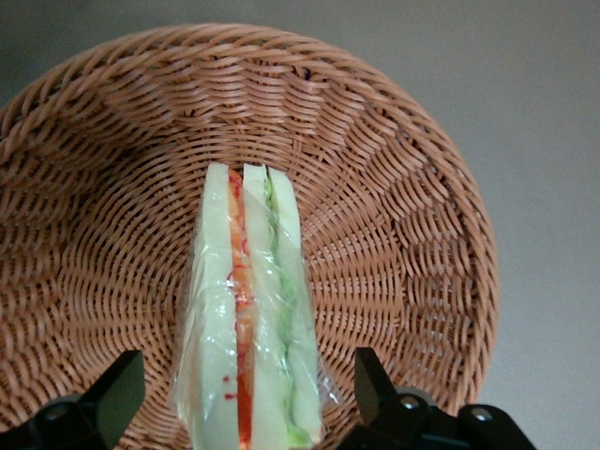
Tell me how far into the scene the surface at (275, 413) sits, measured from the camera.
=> 13.0 cm, roughly.
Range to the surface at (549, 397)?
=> I'd say 27.3 cm.
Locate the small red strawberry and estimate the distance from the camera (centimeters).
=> This image doesn't seem to have a small red strawberry in it.
